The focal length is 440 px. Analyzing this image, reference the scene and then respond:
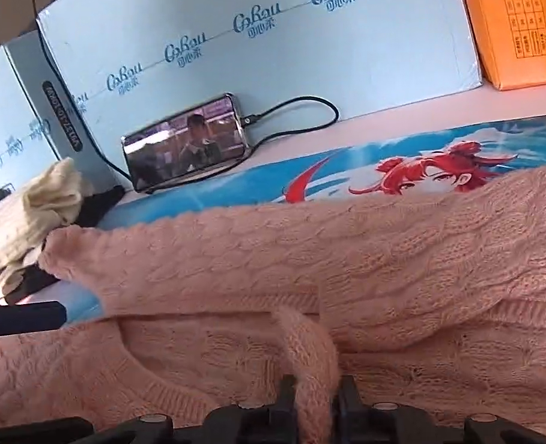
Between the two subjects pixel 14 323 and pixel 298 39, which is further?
pixel 298 39

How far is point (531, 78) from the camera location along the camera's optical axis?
1.276ft

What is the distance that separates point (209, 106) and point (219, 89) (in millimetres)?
22

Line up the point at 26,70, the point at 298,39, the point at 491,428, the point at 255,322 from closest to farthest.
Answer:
1. the point at 491,428
2. the point at 255,322
3. the point at 298,39
4. the point at 26,70

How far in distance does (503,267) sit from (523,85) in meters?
0.32

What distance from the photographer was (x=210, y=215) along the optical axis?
1.143 ft

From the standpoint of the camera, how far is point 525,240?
175 millimetres

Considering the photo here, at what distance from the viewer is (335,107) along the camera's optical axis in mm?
452

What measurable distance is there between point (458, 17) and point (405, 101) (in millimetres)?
111

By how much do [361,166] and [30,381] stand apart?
288mm

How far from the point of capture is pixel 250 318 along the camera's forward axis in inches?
8.77

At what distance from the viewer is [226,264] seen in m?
0.28

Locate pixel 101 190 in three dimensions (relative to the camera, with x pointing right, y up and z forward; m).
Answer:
(-0.250, 0.051, 0.620)

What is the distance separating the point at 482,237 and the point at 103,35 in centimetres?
47.3

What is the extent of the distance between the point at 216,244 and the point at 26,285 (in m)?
0.24

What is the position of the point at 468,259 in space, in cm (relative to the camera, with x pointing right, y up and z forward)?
(8.4, -1.5, 18.0)

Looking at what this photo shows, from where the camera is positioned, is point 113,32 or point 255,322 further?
point 113,32

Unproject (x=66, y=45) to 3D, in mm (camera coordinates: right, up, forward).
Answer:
(-258, 225, 487)

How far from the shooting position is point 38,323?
239 millimetres

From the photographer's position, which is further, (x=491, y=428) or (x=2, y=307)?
(x=2, y=307)

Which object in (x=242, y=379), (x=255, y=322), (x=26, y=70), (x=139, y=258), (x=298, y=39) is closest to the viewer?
(x=242, y=379)

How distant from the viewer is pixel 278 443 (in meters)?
0.09

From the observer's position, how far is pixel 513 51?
0.38 metres
